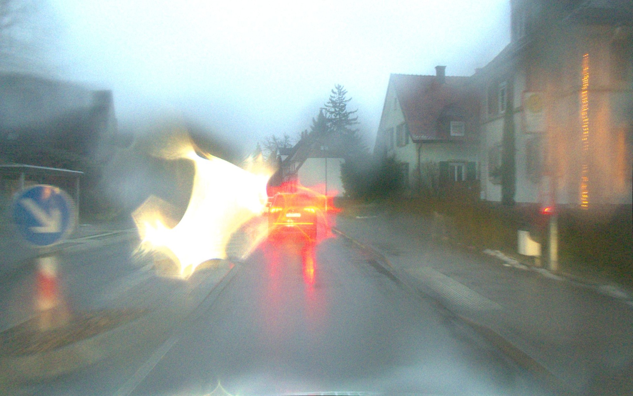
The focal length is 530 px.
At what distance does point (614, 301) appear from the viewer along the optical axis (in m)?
7.71

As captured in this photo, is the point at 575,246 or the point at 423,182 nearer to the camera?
the point at 575,246

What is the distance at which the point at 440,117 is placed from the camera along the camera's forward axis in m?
38.2

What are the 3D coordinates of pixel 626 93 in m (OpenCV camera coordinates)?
(9.88, -3.14, 17.23)

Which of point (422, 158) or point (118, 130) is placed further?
point (422, 158)

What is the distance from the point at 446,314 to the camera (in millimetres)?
6992

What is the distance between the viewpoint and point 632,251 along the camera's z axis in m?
7.73

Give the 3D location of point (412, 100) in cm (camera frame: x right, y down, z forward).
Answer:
(670, -664, 3931)

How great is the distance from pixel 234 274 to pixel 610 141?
42.3ft

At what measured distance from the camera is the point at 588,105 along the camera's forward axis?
17.1m

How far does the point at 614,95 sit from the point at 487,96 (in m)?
8.11

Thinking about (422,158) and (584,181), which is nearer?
(584,181)

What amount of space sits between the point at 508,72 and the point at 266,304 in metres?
18.5

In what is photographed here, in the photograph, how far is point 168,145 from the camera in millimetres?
11732

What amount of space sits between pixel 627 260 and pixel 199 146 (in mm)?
8429

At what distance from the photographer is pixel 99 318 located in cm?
574

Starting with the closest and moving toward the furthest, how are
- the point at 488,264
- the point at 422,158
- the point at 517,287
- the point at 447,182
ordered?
the point at 517,287 < the point at 488,264 < the point at 447,182 < the point at 422,158

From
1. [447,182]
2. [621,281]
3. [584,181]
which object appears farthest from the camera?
[447,182]

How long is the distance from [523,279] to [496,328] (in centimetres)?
393

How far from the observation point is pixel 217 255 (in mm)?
11870

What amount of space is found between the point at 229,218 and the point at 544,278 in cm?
663

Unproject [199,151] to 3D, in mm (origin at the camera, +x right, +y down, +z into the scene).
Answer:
(-2706, -912, 11765)

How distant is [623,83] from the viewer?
1720 centimetres
